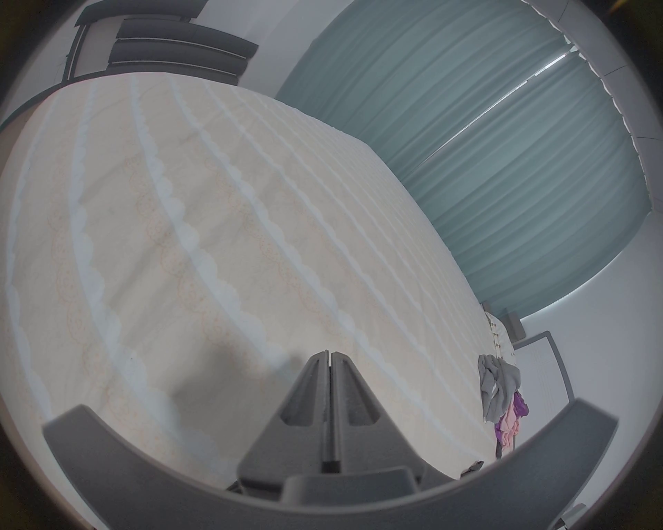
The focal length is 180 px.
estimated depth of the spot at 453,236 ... 1286 millimetres
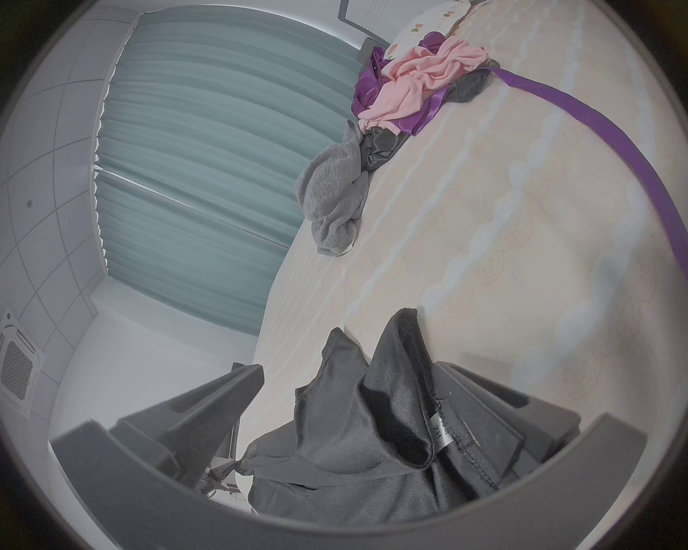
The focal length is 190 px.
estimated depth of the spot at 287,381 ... 340 millimetres
